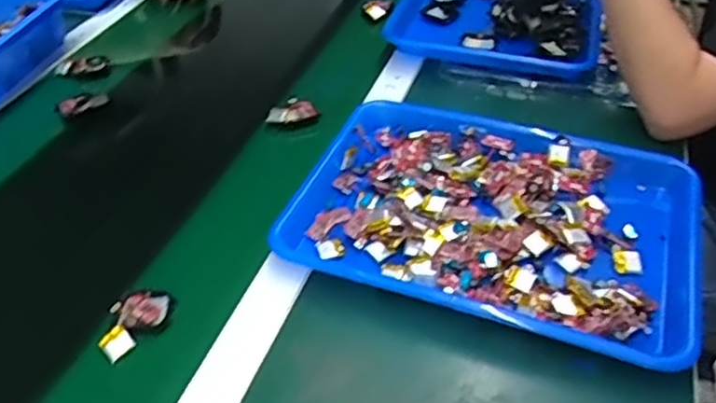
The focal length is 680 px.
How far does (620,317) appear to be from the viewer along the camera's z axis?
0.504 m

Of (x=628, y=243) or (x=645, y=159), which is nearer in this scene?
(x=628, y=243)

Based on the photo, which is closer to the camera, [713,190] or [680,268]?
[680,268]

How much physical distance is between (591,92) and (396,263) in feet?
1.158

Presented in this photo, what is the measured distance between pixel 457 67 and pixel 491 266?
12.44 inches

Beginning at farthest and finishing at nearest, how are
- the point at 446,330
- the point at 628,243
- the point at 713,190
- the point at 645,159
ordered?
the point at 713,190 → the point at 645,159 → the point at 628,243 → the point at 446,330

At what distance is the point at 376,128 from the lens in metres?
0.708

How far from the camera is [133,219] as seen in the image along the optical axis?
1.713 m

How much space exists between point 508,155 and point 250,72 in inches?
65.21

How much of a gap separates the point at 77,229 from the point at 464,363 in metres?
1.247

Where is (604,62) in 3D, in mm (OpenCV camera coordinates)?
(289, -162, 799)

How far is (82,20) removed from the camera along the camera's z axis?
966mm

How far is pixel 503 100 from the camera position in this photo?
0.791 m

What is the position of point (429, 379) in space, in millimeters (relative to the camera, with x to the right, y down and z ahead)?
(50, 126, 491)

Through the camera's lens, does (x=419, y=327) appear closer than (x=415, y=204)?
Yes

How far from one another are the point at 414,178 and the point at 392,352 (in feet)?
0.609

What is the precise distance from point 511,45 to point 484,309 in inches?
15.98

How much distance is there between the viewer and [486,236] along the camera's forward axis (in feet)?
1.880

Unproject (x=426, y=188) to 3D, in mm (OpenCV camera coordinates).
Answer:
(63, -12, 628)

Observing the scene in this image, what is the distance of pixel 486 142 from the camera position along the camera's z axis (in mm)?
678

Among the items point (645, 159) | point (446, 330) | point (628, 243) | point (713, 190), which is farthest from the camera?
point (713, 190)

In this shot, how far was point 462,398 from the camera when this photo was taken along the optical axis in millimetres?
483

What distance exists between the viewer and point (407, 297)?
1.714 feet
